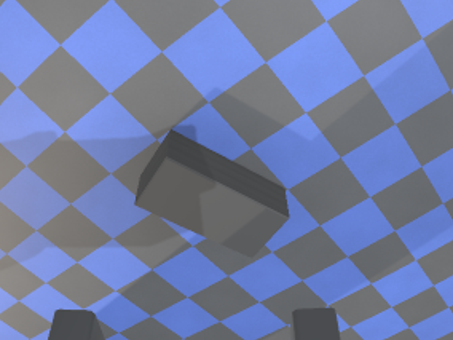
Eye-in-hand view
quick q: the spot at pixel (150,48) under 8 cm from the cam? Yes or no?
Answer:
No.
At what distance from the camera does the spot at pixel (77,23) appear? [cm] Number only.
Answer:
16.5
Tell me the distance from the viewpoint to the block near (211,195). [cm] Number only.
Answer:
18.4
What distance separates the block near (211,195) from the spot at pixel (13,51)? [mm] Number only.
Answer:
91
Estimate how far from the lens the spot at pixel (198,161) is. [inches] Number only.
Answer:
7.2
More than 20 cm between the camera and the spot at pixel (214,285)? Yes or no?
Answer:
Yes.
